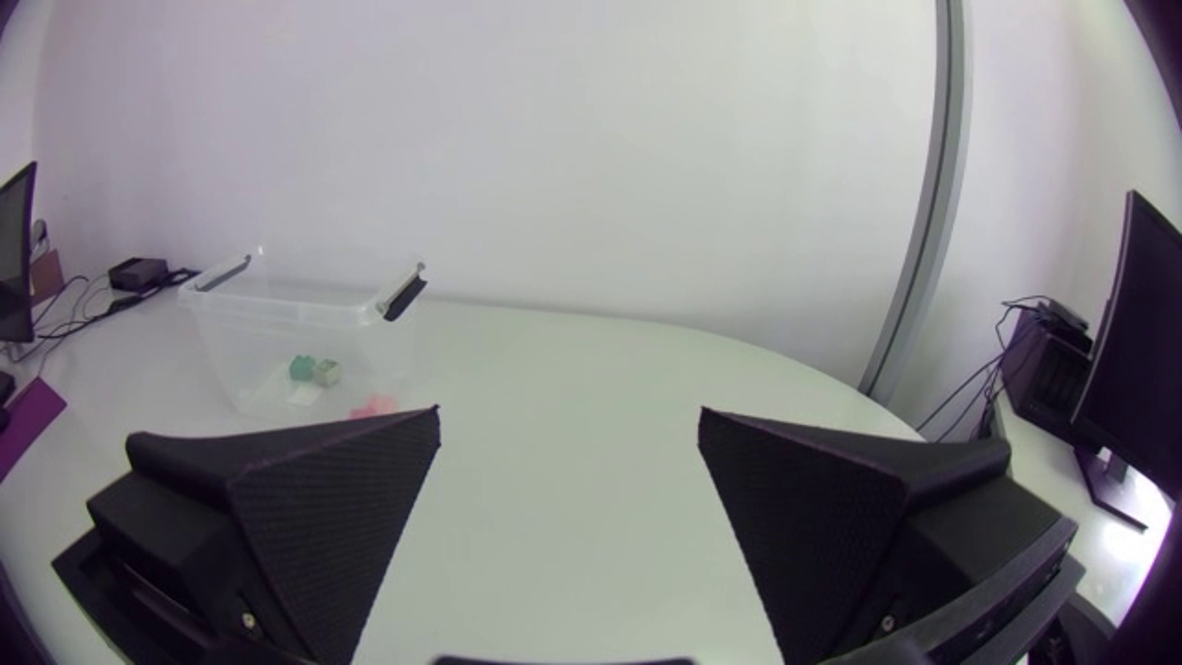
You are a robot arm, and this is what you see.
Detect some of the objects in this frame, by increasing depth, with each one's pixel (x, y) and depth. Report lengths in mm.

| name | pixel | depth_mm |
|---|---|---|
| clear plastic bin | [253, 314] | 318 |
| green object | [301, 368] | 374 |
| green object | [325, 372] | 380 |

